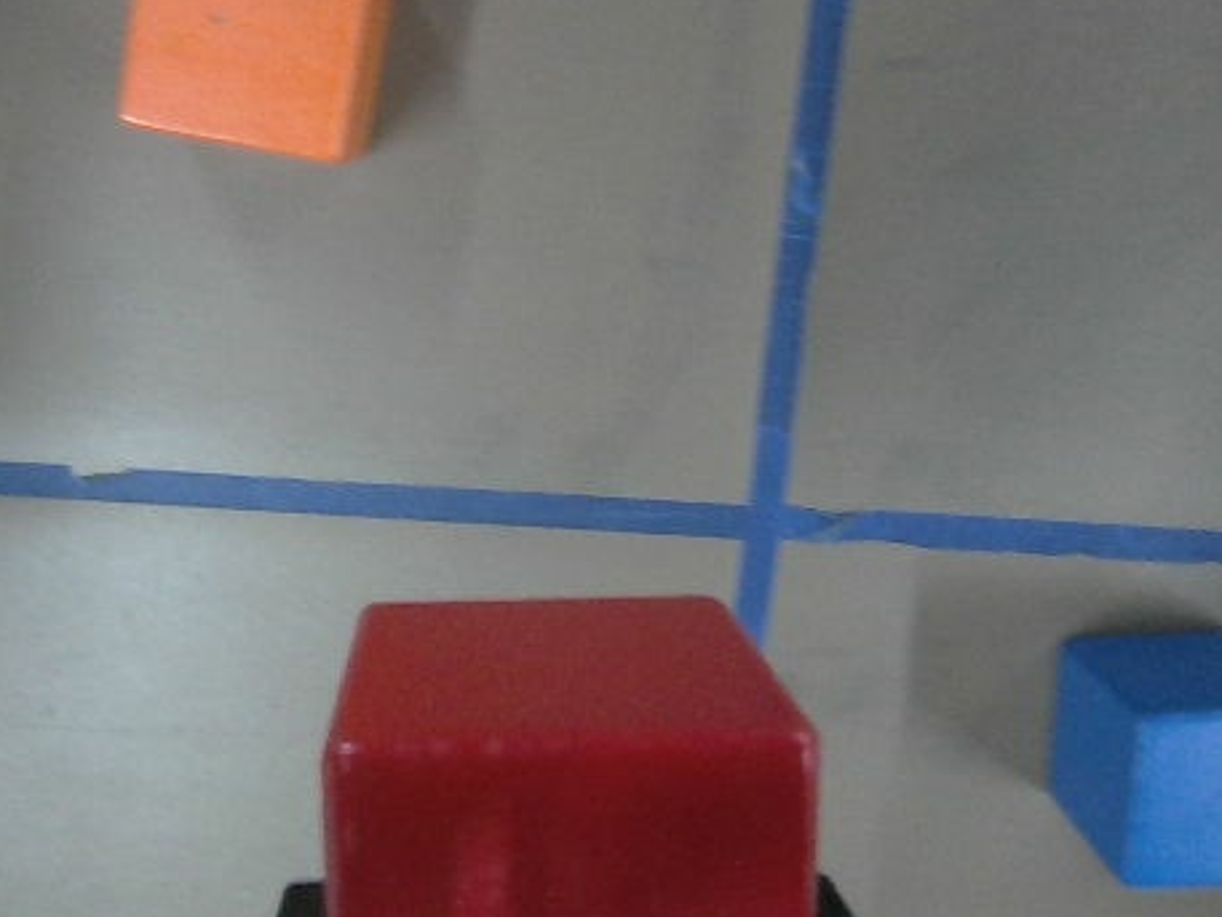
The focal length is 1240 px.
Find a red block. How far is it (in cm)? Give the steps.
Pixel: (573, 779)
Edge pixels: (330, 868), (811, 868)
Apparent size = 811 - 330 = 481 px
True size ≈ 5.0 cm
Distance = focal length × true size / apparent size = 1240 × 5.0 / 481 = 12.9 cm
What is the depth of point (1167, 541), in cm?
33.7
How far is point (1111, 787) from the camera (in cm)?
31.7
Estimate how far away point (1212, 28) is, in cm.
30.1
